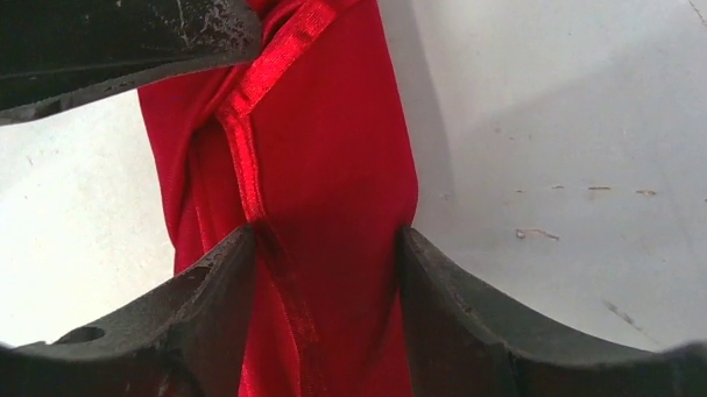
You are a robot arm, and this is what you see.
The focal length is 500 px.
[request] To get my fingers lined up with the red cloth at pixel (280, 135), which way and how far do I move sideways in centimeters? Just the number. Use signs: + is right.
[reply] -1.3
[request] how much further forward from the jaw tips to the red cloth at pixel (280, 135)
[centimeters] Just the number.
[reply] 1.9
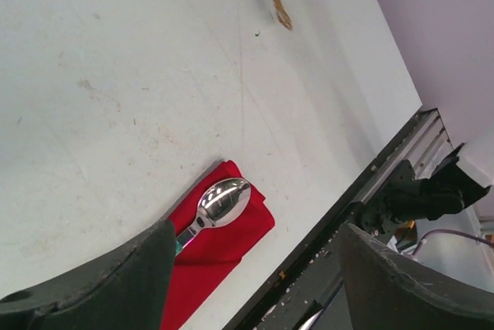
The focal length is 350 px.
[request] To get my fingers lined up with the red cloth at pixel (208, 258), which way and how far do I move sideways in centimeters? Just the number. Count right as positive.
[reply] -4.6
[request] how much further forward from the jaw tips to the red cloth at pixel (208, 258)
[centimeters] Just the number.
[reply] 8.5
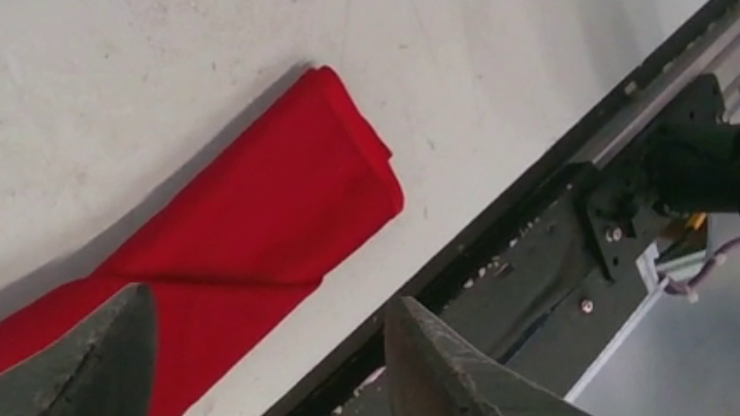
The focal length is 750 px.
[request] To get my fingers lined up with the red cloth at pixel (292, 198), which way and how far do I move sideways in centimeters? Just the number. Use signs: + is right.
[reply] 1.2
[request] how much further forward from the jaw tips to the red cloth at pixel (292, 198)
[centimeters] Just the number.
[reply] 15.7
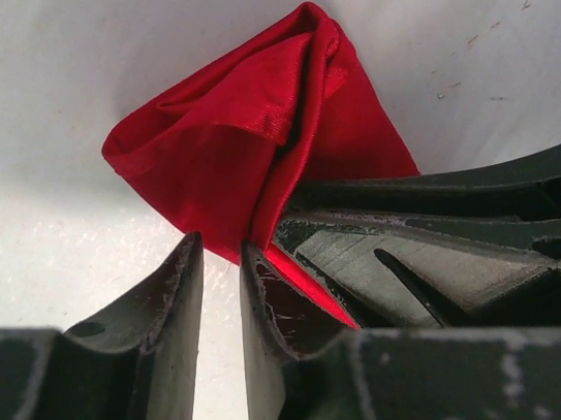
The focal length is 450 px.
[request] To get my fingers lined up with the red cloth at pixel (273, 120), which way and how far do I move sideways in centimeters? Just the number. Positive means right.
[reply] 1.6
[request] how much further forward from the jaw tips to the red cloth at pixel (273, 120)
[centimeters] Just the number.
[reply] 1.6
